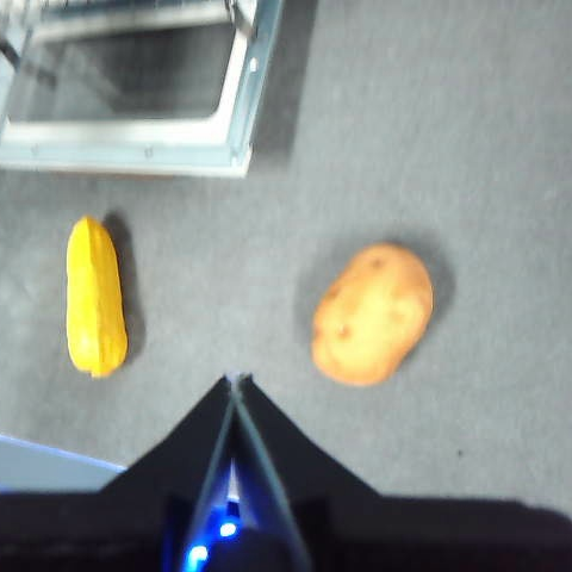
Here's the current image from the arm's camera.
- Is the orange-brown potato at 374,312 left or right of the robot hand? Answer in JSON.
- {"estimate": "right"}
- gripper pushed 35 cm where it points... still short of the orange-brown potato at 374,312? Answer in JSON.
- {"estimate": false}
